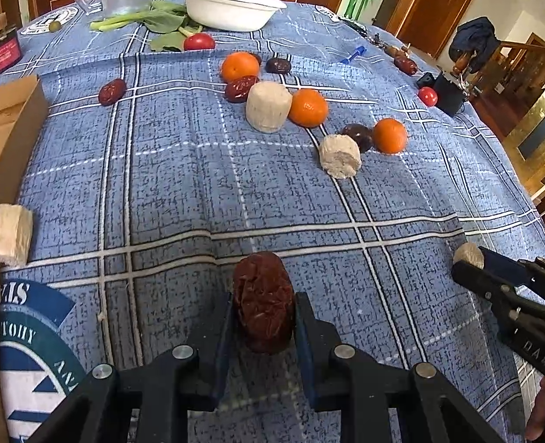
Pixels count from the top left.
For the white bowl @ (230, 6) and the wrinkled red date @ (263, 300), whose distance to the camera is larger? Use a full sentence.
Between the white bowl @ (230, 6) and the wrinkled red date @ (263, 300), the object deeper in the scene is the white bowl.
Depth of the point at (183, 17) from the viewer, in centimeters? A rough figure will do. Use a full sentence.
The distance from the camera to the point at (183, 17) is 26 centimeters.
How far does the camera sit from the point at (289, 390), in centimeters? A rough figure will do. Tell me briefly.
The point at (289, 390) is at a depth of 11 centimeters.
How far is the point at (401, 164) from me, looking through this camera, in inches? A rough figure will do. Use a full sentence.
Looking through the camera, the point at (401, 164) is about 9 inches away.
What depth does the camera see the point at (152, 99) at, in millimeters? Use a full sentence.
In this image, the depth of the point at (152, 99) is roughly 191 millimeters.
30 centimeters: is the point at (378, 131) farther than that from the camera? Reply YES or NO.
NO
